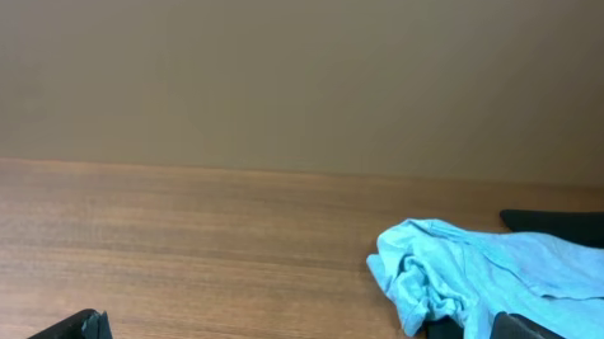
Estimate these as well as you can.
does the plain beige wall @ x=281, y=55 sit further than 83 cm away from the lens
no
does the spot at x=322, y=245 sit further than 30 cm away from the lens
yes
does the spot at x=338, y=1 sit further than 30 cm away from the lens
yes
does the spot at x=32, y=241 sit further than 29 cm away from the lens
yes
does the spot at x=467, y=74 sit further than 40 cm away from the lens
yes
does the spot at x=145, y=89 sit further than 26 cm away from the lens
yes
